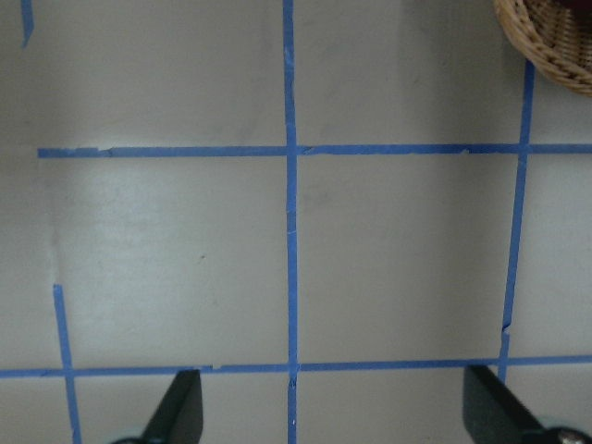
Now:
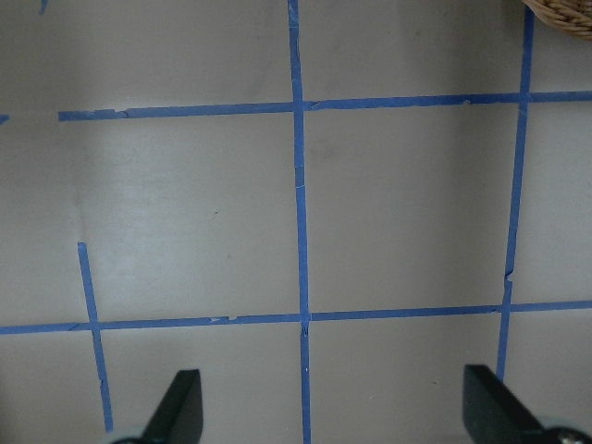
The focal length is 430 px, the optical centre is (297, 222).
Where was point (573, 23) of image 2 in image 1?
[577, 80]
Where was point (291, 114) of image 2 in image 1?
[284, 158]
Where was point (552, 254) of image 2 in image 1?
[550, 308]
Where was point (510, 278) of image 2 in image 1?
[507, 331]
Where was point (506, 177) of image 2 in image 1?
[504, 228]
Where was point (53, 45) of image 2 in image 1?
[35, 79]
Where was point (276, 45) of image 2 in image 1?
[270, 88]
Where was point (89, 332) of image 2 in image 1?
[62, 379]
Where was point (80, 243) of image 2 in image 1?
[55, 285]
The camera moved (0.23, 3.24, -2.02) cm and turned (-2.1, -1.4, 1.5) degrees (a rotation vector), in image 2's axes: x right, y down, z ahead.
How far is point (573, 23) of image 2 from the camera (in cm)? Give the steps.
In image 1: (577, 80)
Lens distortion: small
With the camera's turn undone = (577, 80) rotated by (2.1, 1.4, -1.5) degrees = (592, 52)
Disparity in y = 52 - 23 = 29 px
Pixels from centre = 52 - 222 = -170 px
Depth = (focal length * move down - pixels from centre * move ahead) / disparity = (430 * 3.24 - (-170) * (-2.02)) / 29 = (1393.2 - 343.4) / 29 = 1049.8 / 29 = 36.2 cm
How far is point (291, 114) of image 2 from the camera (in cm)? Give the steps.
In image 1: (284, 158)
Lens distortion: small
With the camera's turn undone = (284, 158) rotated by (2.1, 1.4, -1.5) degrees = (293, 142)
Disparity in y = 142 - 114 = 28 px
Pixels from centre = 142 - 222 = -80 px
Depth = (focal length * move down - pixels from centre * move ahead) / disparity = (430 * 3.24 - (-80) * (-2.02)) / 28 = (1393.2 - 161.6) / 28 = 1231.6 / 28 = 44.0 cm
